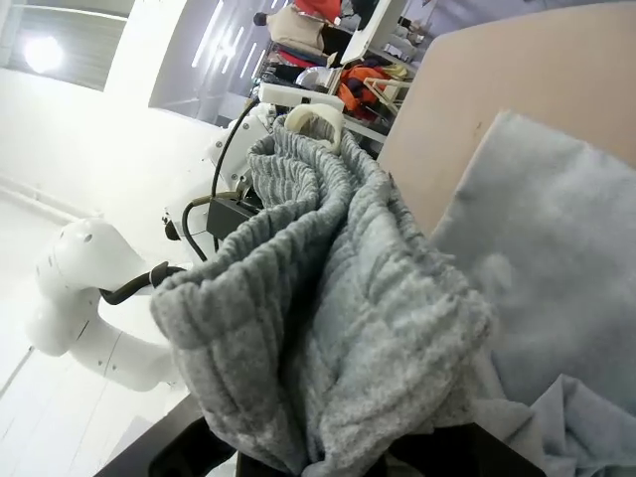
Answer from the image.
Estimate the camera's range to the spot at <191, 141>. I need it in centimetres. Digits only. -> 373
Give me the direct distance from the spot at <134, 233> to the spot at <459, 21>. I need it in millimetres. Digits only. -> 4191
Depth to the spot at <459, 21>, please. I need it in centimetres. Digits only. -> 252
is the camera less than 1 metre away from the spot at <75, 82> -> nope
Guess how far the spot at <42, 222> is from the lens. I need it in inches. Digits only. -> 144
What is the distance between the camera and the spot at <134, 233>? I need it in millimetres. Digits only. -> 4036
